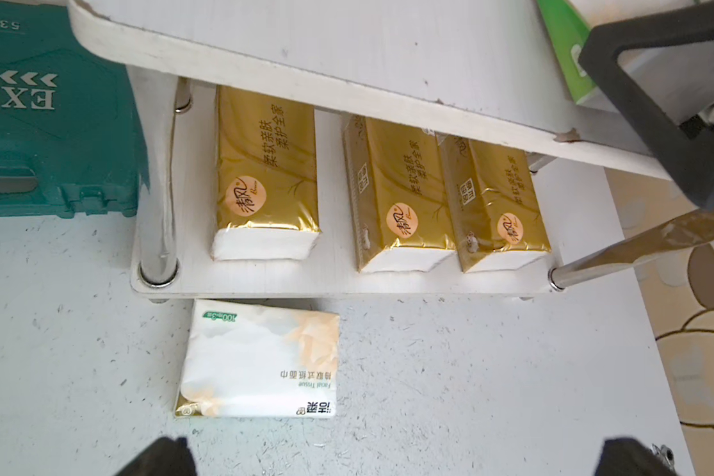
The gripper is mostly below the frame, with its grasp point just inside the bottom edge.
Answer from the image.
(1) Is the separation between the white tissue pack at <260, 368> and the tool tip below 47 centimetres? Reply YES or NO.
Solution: YES
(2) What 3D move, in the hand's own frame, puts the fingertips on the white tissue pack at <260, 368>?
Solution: left: 11.8 centimetres, down: 18.9 centimetres, forward: 21.3 centimetres
